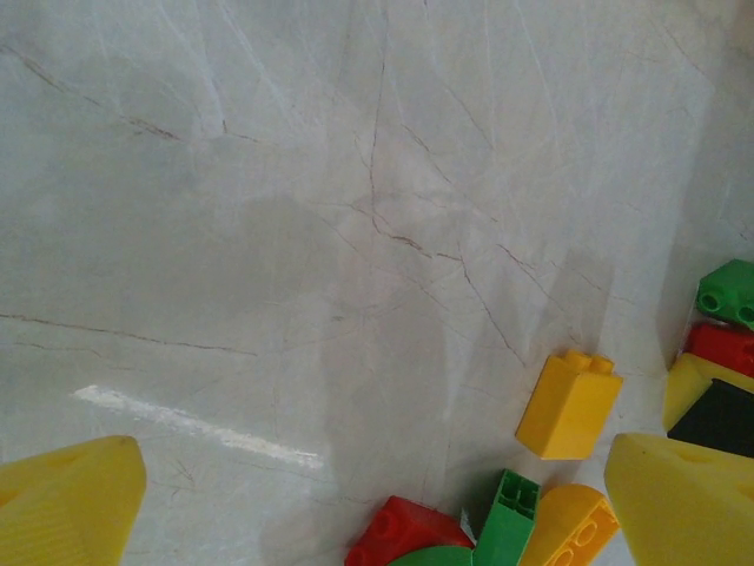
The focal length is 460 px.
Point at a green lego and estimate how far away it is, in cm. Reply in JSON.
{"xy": [726, 289], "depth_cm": 21.1}
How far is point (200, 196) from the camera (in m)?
0.110
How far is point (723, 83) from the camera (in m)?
0.184
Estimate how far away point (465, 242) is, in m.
0.150
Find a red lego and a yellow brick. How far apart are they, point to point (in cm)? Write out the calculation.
Red lego: pixel (404, 527), depth ≈ 15.8 cm
Yellow brick: pixel (577, 389), depth ≈ 17.6 cm
Difference across the image ≈ 8.0 cm
Depth difference = 17.6 − 15.8 = 1.8 cm
Distance = √(difference across the image² + depth difference²) = √(8.0² + 1.8²) = 8.2 cm
